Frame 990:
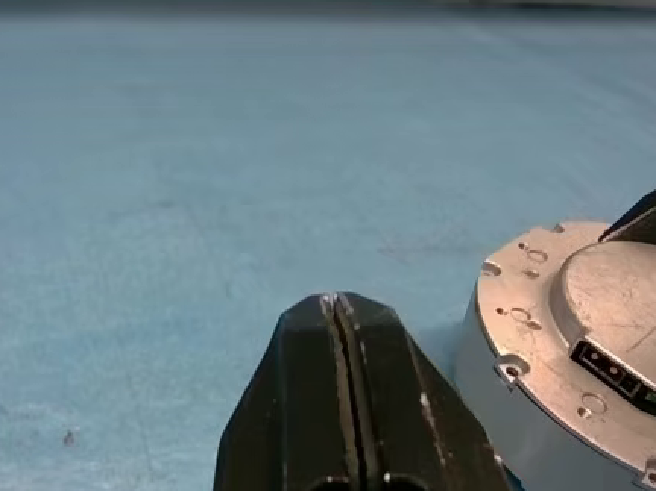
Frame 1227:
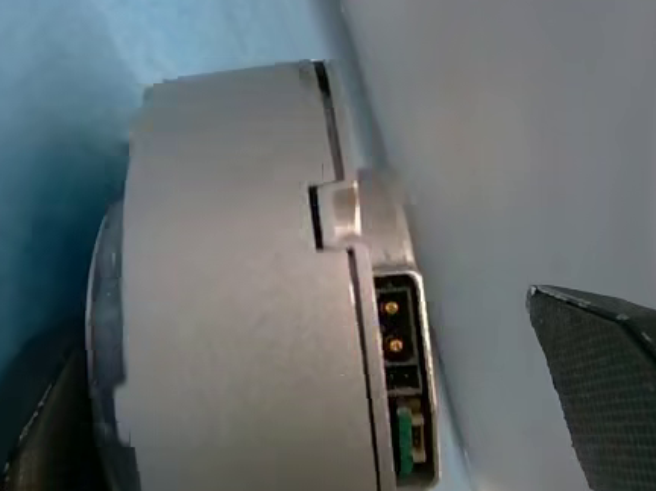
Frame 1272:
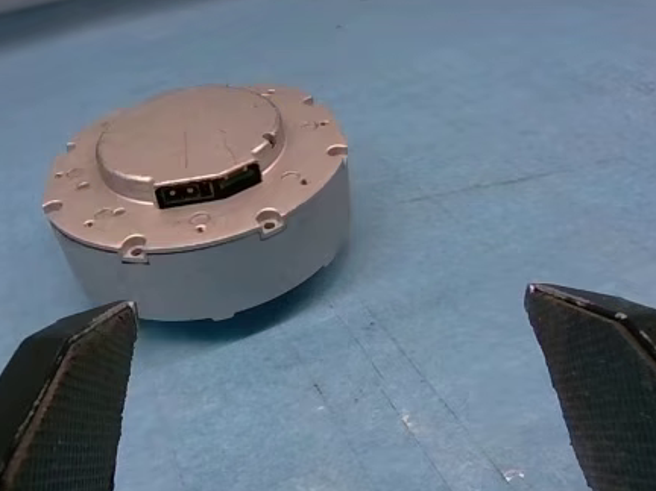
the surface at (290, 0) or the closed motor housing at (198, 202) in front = the closed motor housing at (198, 202)
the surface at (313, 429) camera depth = 0.150 m
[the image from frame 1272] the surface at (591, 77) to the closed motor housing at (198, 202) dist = 0.212 m
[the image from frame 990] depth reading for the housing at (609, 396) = 0.145 m
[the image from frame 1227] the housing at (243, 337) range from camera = 0.070 m
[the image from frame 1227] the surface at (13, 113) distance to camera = 0.104 m
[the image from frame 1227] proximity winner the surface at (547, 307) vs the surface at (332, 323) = the surface at (332, 323)
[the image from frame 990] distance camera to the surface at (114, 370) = 0.172 m
